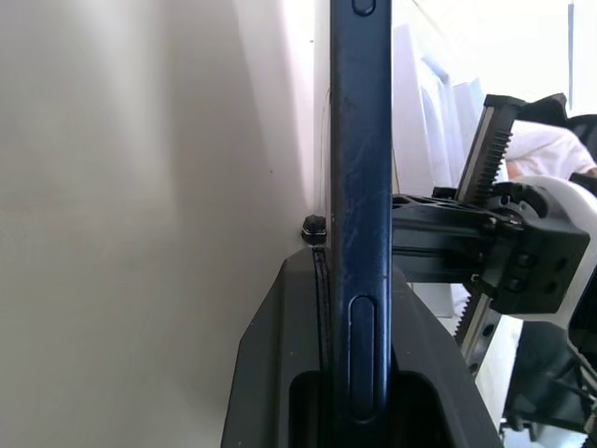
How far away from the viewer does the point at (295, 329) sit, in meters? Depth: 0.065 meters.
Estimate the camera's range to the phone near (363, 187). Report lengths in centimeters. Maybe 5.9 centimeters.
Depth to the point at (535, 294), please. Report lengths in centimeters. About 13.0 centimeters.
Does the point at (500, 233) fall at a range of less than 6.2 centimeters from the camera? nope
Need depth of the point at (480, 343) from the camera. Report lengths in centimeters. Close to 14.7 centimeters.
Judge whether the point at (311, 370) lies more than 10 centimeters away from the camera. nope
